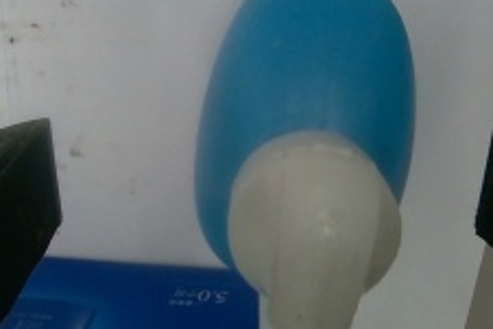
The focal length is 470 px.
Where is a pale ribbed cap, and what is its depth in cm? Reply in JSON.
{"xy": [315, 164], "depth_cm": 8.8}
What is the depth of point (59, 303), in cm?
27.1
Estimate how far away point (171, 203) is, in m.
0.299
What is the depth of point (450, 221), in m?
0.293
